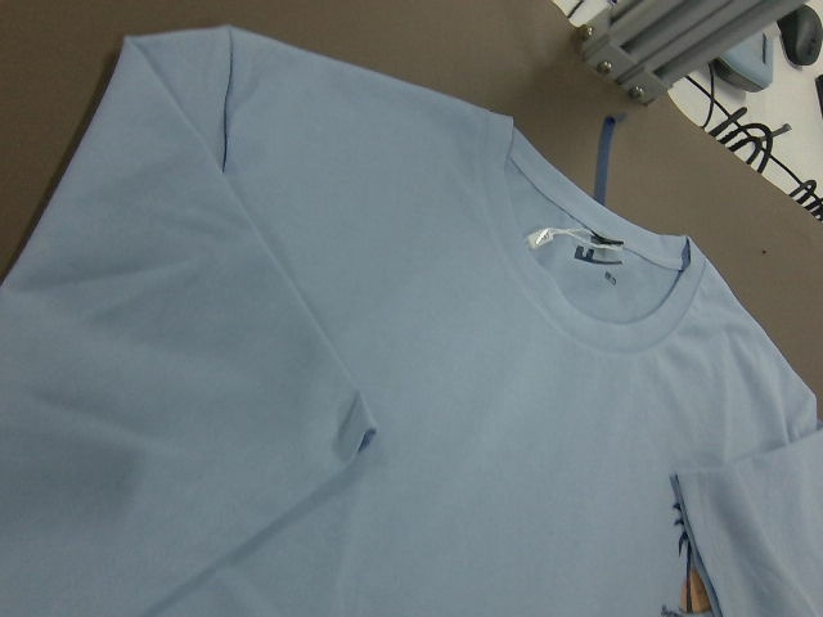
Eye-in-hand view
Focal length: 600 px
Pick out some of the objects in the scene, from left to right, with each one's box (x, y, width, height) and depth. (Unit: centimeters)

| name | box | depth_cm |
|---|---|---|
| light blue t-shirt | [0, 27, 823, 590] | 24.3 |
| grey plastic device | [714, 32, 60, 61] | 71.9 |
| black computer mouse | [778, 5, 45, 61] | 87.2 |

